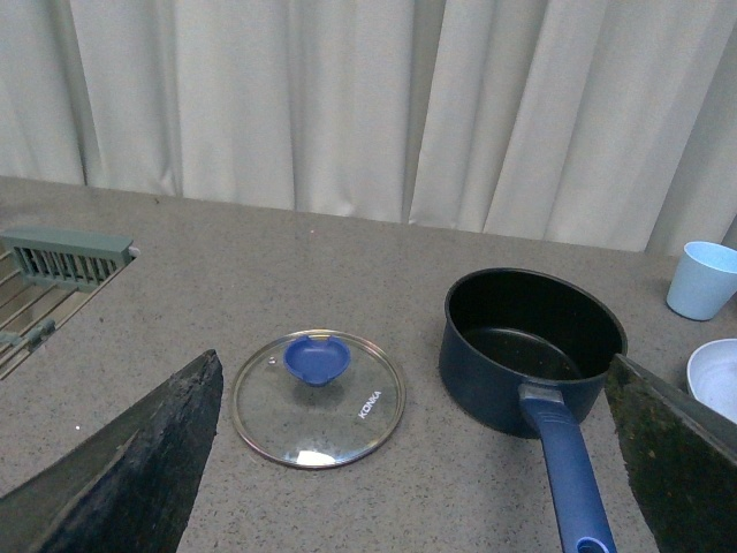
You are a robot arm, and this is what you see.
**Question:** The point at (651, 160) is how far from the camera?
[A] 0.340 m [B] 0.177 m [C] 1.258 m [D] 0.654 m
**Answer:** [D]

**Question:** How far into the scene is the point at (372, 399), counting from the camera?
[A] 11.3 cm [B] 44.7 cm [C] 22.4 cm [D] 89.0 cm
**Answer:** [B]

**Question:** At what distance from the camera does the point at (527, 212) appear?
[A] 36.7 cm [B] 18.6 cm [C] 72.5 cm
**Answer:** [C]

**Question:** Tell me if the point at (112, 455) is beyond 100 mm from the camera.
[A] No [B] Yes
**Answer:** [A]

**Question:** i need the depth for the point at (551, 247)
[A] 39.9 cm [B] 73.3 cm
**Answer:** [B]

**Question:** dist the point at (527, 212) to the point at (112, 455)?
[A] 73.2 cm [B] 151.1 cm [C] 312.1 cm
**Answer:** [A]

